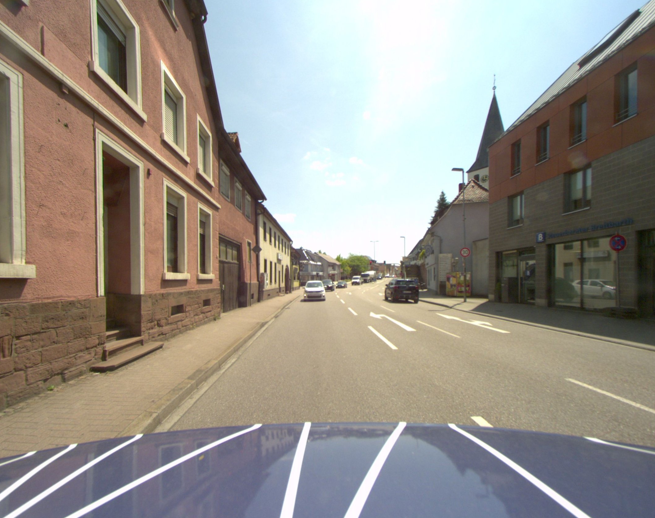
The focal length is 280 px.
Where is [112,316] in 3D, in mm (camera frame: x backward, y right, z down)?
(-4991, -4135, 1097)

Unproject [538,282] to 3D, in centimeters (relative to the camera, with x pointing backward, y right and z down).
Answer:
(-1443, 1020, 121)

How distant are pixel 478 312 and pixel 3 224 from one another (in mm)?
14939

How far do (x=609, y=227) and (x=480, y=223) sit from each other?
1374 centimetres

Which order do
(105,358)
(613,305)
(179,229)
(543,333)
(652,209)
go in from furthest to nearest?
(613,305)
(652,209)
(543,333)
(179,229)
(105,358)

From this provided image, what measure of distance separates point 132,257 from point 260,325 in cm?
497

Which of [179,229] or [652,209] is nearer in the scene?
[179,229]

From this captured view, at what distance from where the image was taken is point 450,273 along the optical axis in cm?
2308

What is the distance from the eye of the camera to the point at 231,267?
1263 cm

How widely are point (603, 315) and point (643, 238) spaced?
110 inches

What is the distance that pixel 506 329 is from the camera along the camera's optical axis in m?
9.20

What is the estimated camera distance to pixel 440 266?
2491cm

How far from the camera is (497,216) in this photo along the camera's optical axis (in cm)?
1772

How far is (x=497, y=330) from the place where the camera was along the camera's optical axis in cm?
890

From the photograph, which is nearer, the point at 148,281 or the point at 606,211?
the point at 148,281

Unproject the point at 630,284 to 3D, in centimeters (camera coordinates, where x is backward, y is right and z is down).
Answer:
(-1051, 1043, 94)

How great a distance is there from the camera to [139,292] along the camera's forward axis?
5.20 m

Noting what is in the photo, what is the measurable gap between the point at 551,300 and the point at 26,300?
1782 cm

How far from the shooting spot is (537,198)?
14.8m

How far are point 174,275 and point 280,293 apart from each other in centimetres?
1831

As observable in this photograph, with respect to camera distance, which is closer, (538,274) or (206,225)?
(206,225)

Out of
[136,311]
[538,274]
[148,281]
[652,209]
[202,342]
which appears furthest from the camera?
[538,274]

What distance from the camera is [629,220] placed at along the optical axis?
10682 mm
